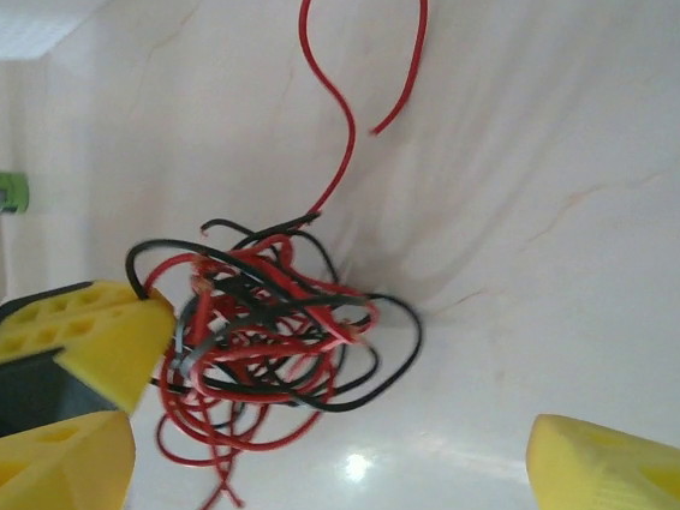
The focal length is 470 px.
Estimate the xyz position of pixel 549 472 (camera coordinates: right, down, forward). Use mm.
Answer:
(38, 40, 86)

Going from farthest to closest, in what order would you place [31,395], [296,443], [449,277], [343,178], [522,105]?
1. [296,443]
2. [343,178]
3. [449,277]
4. [522,105]
5. [31,395]

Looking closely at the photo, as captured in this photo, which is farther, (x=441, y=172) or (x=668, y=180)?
(x=441, y=172)

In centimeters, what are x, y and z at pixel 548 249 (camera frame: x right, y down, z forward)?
(8.0, -0.2, 18.3)

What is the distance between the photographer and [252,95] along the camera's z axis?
0.286 metres

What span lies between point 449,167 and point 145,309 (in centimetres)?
13.7

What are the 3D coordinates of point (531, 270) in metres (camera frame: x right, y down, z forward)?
(0.075, 0.006, 0.188)

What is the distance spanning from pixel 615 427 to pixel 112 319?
0.610 feet

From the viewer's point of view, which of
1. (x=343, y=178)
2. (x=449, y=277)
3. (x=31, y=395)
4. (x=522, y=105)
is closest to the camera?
(x=31, y=395)

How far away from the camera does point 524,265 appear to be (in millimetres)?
189

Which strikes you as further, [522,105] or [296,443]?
[296,443]

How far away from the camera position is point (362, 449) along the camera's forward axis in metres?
0.245

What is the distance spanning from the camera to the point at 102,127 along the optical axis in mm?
414

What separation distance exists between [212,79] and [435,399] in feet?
0.790

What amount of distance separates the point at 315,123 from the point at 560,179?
0.424ft

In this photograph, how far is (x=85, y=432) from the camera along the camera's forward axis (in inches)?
3.06

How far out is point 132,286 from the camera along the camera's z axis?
7.02 inches

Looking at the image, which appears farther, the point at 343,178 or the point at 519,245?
the point at 343,178

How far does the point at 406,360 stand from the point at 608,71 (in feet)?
0.467

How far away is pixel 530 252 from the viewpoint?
0.188 metres

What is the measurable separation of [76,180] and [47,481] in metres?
0.459

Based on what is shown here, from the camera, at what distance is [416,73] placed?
0.216m

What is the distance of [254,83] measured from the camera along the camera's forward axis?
284 millimetres
